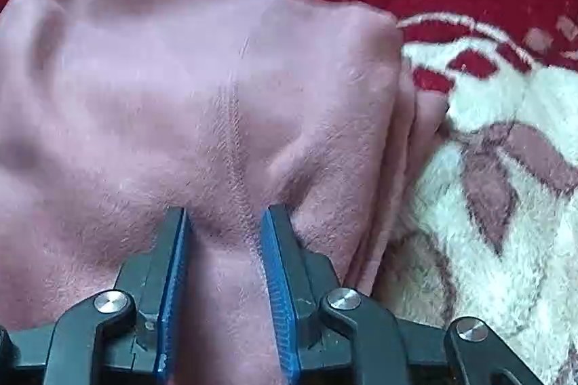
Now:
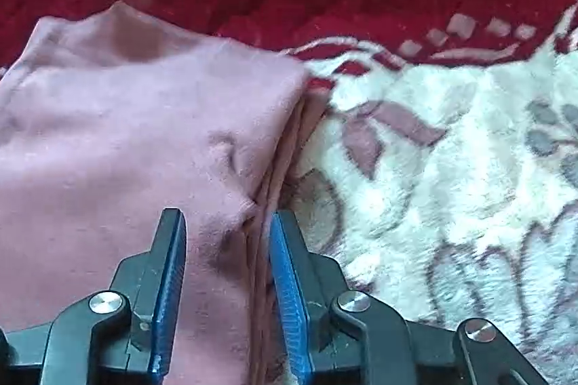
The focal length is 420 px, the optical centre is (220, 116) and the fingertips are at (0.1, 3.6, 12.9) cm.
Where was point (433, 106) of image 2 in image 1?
[573, 132]
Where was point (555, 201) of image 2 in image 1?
out of view
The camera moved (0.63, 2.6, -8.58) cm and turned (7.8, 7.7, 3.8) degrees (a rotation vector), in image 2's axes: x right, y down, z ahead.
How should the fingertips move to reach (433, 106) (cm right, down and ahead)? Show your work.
Same point in image 1: (573, 132)
Lens distortion: large, but it mostly cancels out here
Without the rotation = (573, 132) rotated by (-7.8, -7.7, -3.8) degrees = (491, 166)
Shift in y = 166 − 106 = 60 px
Pixels from centre = 166 − 116 = 50 px
Depth = (focal length × move down − pixels from centre × move ahead) / shift = (420 × 2.6 − 50 × (-8.58)) / 60 = (1092 − (-429)) / 60 = 1521 / 60 = 25.4 cm
Right of the camera ≈ 14.2 cm
Down from the camera ≈ -0.7 cm
From the fingertips = (right, down, depth) − fingertips = (14.2, -0.7, 25.4) − (0.1, 3.6, 12.9) = (14.1, -4.3, 12.5) cm
Between the fingers? no
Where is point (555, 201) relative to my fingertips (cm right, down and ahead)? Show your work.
Same point in image 1: out of view, so can't triangulate
Depth by eye ≈ 17.0 cm
Right of the camera ≈ 18.1 cm
Down from the camera ≈ 4.6 cm
From the fingertips = (right, down, depth) − fingertips = (18.1, 4.6, 17.0) − (0.1, 3.6, 12.9) = (18.0, 1.0, 4.1) cm
Between the fingers? no
